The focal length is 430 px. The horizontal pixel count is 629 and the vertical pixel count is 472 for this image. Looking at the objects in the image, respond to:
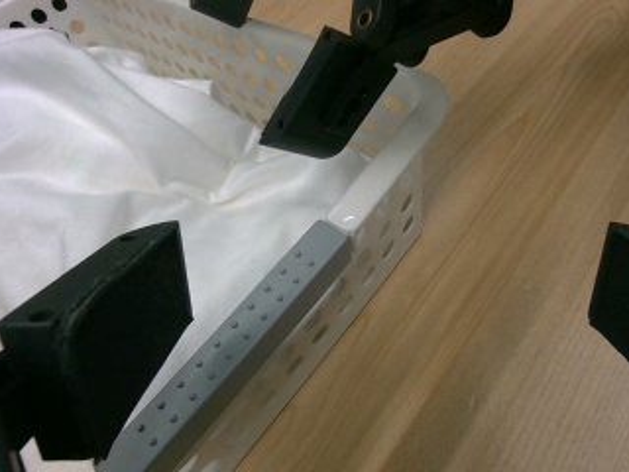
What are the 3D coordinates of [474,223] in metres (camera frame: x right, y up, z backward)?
(0.078, 0.006, -0.202)

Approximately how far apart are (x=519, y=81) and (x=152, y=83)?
0.204 m

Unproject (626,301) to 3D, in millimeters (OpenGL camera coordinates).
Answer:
(58, -12, -74)

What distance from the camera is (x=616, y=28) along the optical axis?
0.826 feet

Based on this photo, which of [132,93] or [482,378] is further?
[132,93]

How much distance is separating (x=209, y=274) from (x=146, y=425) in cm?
7.8

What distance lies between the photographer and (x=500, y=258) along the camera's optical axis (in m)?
0.189

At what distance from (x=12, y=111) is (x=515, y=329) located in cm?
23.1

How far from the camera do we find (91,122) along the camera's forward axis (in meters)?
0.190

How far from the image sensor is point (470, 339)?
0.567 ft

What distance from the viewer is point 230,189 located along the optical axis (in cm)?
19.7

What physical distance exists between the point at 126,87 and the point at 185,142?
35mm

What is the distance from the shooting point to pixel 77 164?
18.6 centimetres

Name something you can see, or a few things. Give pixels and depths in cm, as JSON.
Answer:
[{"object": "cloth", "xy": [56, 148], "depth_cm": 18.7}]

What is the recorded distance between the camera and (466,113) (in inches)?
9.57

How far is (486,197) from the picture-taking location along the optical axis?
0.208m

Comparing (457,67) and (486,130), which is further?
(457,67)

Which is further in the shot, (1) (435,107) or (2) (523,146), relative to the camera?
(2) (523,146)
